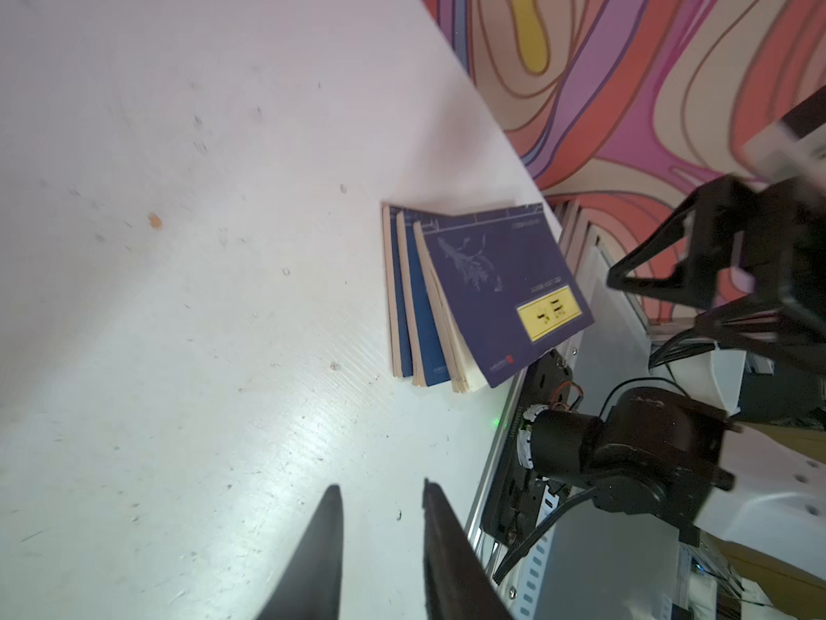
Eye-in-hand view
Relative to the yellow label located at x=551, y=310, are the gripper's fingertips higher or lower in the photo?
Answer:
lower
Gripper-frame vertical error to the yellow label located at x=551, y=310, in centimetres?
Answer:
down 6.4 centimetres
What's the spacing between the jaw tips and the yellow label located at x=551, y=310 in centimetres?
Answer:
around 29.2 centimetres
